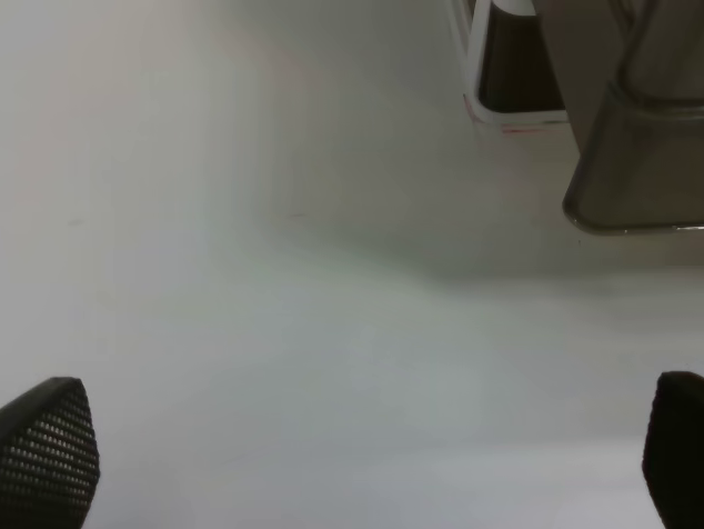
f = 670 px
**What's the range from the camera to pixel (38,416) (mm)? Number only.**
102

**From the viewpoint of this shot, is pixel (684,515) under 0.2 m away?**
yes

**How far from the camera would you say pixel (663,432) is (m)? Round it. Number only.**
0.11

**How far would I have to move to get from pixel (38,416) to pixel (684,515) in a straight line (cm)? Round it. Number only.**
10

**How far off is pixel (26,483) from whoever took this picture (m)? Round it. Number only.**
0.10

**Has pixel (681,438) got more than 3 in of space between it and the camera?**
yes

